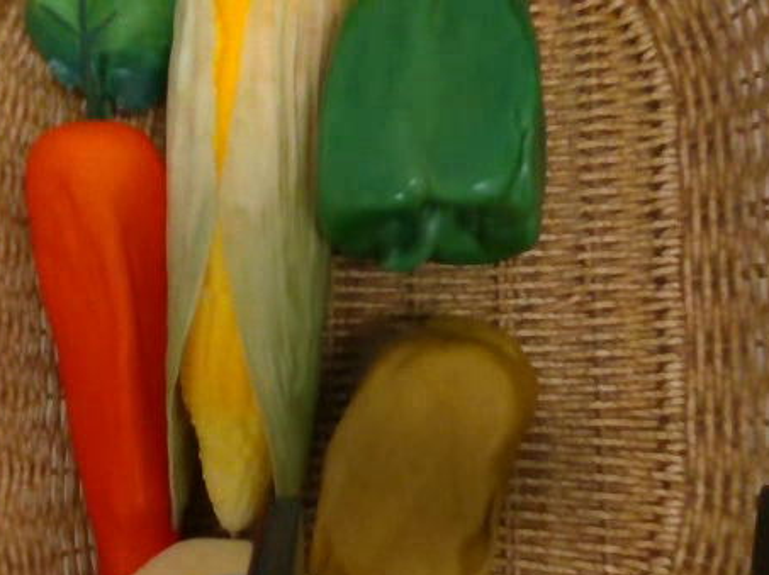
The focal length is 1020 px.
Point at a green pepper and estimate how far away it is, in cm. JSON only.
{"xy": [432, 129], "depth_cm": 27.8}
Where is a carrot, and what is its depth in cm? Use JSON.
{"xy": [95, 340], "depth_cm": 30.8}
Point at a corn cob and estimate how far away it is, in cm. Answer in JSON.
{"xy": [238, 253], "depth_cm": 29.8}
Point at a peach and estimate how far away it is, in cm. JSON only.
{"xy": [182, 570], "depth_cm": 29.3}
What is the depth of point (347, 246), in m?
0.304
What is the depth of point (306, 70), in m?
0.299
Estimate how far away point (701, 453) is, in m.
0.314
